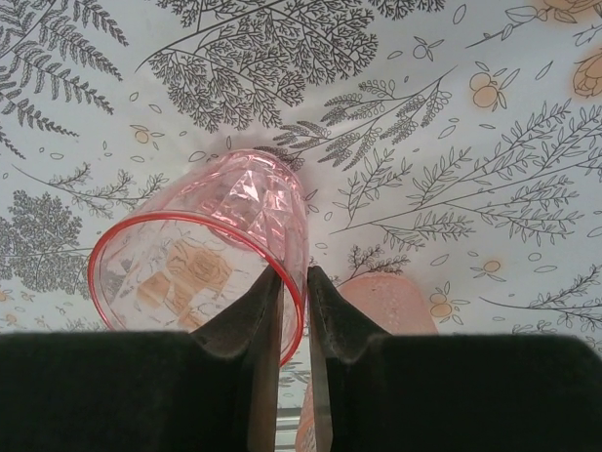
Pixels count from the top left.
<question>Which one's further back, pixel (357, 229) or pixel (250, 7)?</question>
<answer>Pixel (357, 229)</answer>
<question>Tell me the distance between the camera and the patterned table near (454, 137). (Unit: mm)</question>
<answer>~185 millimetres</answer>
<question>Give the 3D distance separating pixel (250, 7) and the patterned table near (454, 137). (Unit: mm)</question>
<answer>~112 millimetres</answer>
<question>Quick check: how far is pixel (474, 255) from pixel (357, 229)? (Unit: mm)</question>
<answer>~68 millimetres</answer>
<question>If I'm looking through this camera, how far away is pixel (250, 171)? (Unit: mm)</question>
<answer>~197 millimetres</answer>
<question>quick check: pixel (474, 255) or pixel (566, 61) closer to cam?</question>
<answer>Pixel (566, 61)</answer>
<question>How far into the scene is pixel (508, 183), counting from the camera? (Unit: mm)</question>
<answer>~193 millimetres</answer>
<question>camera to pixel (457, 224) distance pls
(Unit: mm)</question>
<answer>~209 millimetres</answer>
